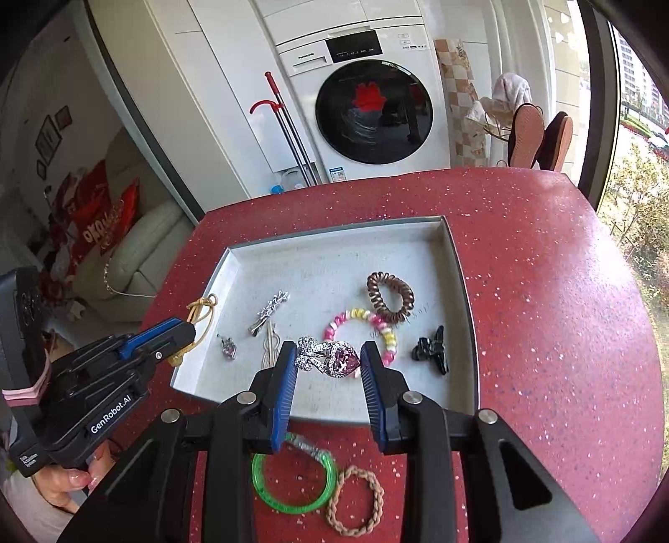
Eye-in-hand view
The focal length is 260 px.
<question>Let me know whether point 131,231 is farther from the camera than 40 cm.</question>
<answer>Yes</answer>
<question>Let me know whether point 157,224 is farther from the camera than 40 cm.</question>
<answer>Yes</answer>
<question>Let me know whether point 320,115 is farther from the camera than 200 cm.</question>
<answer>No</answer>
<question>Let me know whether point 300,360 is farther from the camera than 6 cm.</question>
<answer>Yes</answer>
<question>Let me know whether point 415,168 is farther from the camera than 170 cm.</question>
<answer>No</answer>
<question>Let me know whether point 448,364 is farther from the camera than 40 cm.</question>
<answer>No</answer>
